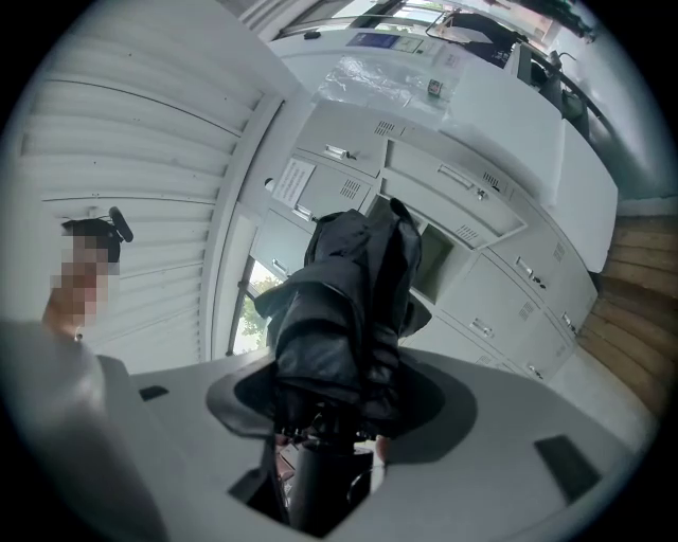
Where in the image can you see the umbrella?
(351, 307)

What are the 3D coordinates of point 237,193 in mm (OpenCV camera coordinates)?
(-989, -750, 1340)

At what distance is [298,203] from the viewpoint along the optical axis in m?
0.671

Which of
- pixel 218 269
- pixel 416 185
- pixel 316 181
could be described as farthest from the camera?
pixel 218 269

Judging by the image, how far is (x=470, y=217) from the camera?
365 mm

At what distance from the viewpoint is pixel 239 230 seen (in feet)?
4.923

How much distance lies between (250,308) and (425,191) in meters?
2.420

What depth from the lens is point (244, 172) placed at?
1.257 m

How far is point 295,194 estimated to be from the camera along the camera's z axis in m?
0.669

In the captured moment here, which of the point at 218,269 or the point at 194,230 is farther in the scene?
the point at 218,269

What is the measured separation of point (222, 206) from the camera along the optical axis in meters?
1.314

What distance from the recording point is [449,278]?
56.1 cm

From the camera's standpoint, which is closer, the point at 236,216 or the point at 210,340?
the point at 236,216

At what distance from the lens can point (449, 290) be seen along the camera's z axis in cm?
52.6

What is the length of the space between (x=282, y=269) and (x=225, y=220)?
1.171m

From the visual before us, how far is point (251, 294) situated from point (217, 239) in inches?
33.00

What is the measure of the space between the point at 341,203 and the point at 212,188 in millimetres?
1488

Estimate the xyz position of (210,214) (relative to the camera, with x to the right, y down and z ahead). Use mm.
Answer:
(-1342, -576, 1368)
